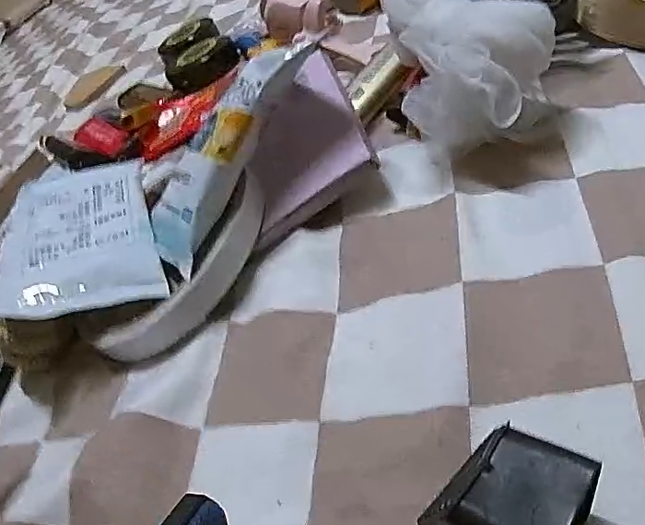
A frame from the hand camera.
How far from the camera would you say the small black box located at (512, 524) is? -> 8.7 cm.
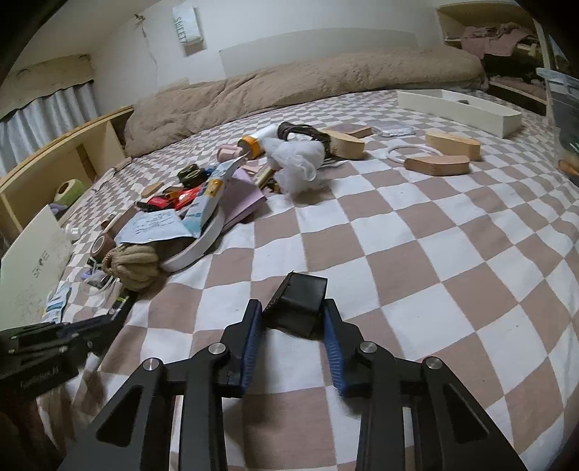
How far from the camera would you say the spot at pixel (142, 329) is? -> 12.6 cm.
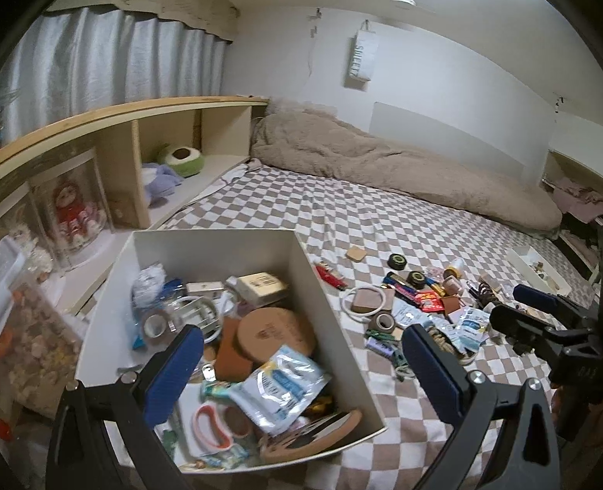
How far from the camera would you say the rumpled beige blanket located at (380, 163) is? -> 102.1 cm.
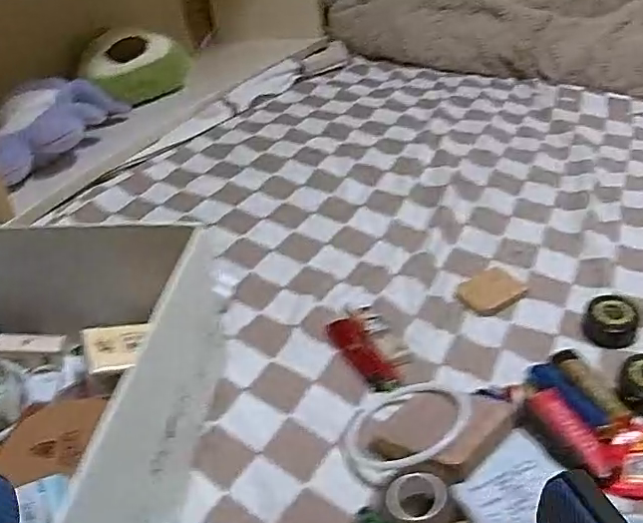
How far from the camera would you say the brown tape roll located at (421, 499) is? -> 32.6 cm.
